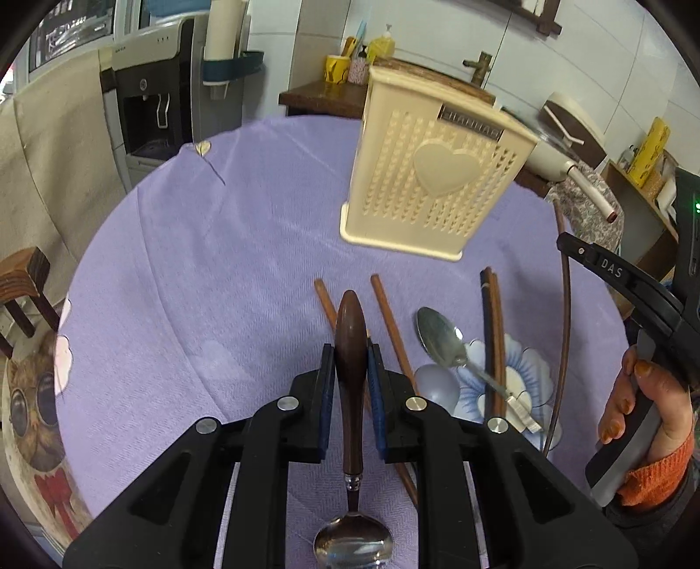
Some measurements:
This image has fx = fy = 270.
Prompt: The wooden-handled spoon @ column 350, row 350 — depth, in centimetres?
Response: ~11.2 centimetres

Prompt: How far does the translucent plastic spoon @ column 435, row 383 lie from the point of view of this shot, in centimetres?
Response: ~18.0 centimetres

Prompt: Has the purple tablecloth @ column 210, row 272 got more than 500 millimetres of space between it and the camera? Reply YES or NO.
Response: NO

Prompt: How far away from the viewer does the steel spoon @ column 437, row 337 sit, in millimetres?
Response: ~197 millimetres

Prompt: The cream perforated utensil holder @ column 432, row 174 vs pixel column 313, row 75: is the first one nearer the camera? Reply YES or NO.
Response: YES

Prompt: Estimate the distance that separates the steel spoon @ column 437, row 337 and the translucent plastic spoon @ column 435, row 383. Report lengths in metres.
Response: ~0.036 metres

